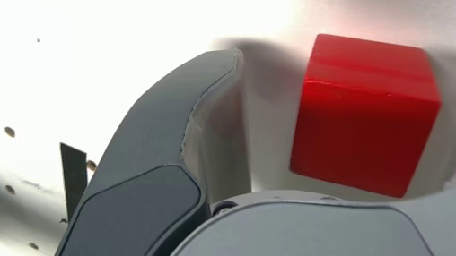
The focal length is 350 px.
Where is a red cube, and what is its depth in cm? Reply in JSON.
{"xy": [370, 105], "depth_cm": 10.6}
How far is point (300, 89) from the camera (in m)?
0.15
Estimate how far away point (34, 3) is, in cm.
17.7
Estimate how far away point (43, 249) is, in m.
0.31
